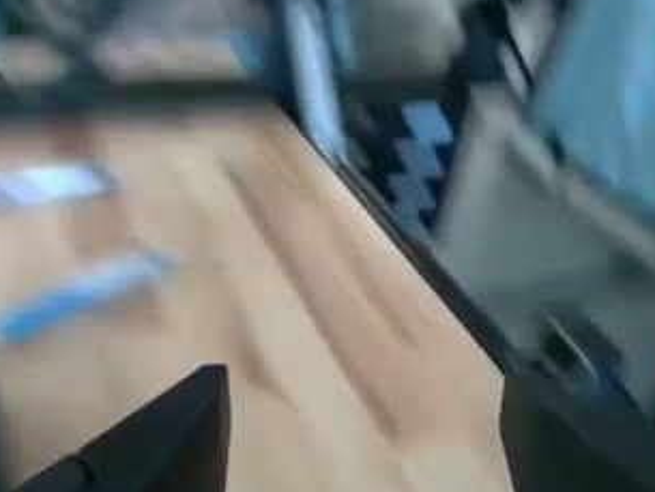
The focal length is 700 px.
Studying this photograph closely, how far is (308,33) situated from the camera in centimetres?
65.8

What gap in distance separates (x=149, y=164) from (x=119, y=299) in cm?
19.2

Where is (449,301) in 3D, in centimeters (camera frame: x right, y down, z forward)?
(8.4, 3.9, 48.2)

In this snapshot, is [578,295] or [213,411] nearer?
[213,411]

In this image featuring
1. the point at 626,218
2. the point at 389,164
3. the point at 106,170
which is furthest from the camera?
the point at 626,218

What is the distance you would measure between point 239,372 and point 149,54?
0.487m

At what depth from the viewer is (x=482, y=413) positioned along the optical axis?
1.297 ft

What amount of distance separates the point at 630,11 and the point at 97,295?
2.228 metres

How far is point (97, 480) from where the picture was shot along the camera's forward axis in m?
0.068

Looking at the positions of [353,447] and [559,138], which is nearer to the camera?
[353,447]

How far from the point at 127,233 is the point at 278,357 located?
0.544ft

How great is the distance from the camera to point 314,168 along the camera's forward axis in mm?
627

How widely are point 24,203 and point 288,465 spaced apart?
30.6cm

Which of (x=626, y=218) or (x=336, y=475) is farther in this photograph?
(x=626, y=218)

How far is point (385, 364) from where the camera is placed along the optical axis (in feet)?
1.380

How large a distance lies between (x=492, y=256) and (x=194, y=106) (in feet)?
5.184

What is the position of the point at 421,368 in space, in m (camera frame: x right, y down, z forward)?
(0.057, 0.075, 0.421)

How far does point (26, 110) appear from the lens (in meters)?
0.630

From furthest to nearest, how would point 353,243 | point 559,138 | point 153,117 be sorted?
point 559,138, point 153,117, point 353,243

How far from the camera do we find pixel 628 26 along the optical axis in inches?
88.28

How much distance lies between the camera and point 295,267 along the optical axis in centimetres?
49.3

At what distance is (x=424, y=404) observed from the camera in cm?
39.4

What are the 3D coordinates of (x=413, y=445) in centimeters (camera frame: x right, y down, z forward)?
(4.6, 10.7, 36.8)
